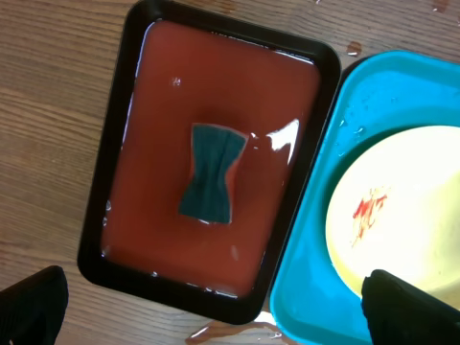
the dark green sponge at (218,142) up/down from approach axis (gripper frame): 3 cm down
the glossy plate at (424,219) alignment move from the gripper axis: 21 cm to the right / 10 cm down
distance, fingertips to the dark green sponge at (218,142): 20 cm
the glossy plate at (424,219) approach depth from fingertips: 19 cm
